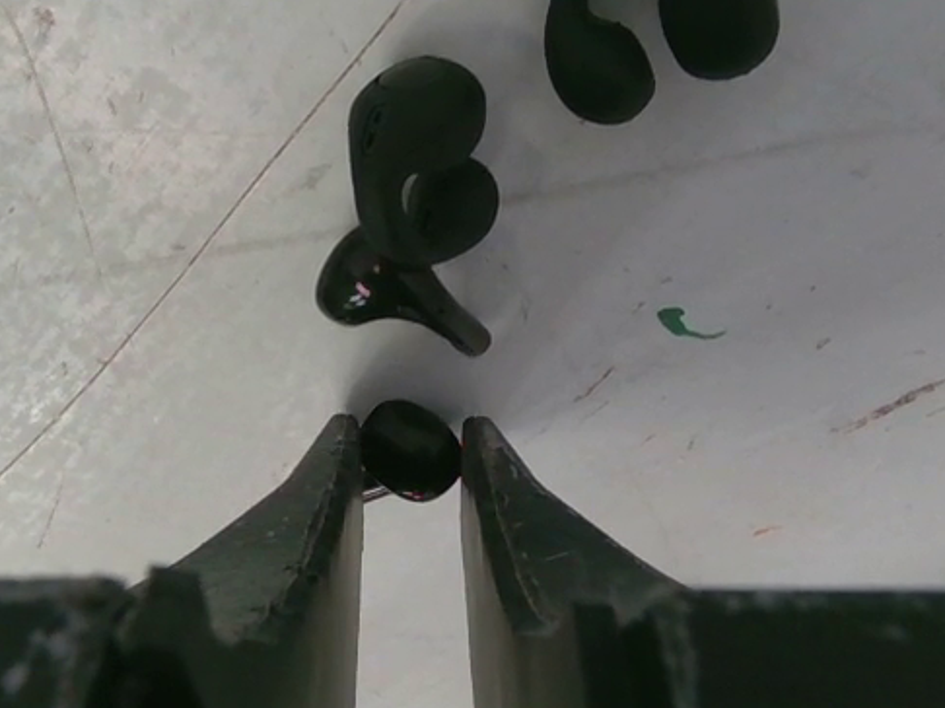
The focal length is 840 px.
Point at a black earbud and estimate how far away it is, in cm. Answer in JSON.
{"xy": [370, 288], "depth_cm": 11.9}
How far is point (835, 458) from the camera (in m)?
0.159
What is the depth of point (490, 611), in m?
0.088
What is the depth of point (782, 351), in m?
0.141
